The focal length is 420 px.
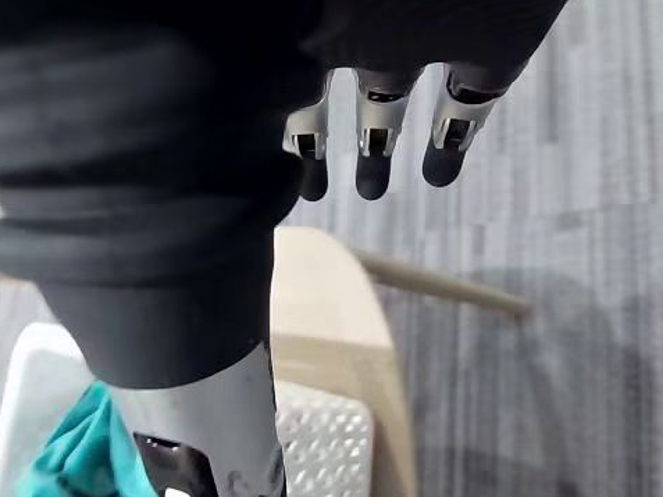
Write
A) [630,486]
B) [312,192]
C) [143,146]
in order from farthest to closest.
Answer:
[630,486] > [312,192] > [143,146]

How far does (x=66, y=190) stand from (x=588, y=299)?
0.600 meters

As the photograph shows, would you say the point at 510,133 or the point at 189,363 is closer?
the point at 189,363

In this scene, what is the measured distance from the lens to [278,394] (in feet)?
0.725

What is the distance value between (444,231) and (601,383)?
29.8cm

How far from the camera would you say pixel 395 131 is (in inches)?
6.18

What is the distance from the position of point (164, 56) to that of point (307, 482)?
0.687ft

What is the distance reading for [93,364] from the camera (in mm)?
61

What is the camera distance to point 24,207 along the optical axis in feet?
0.164

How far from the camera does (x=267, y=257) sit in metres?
0.065

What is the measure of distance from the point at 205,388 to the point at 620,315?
1.894 feet

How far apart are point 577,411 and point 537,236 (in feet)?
0.760

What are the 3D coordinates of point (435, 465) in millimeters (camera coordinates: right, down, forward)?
(152, 317, 586)

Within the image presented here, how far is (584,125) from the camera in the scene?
580mm

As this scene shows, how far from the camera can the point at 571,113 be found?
1.950 feet

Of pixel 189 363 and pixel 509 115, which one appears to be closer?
pixel 189 363

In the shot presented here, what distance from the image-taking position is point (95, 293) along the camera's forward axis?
55 millimetres

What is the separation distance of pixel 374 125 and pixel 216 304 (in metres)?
0.109

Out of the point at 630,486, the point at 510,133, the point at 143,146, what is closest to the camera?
the point at 143,146

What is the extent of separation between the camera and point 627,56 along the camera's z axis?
568mm

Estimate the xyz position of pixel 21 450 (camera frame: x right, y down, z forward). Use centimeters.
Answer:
(-22.5, 14.7, 28.7)

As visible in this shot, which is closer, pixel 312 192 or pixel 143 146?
pixel 143 146

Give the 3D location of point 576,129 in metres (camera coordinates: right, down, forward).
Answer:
(0.329, -0.159, 0.585)
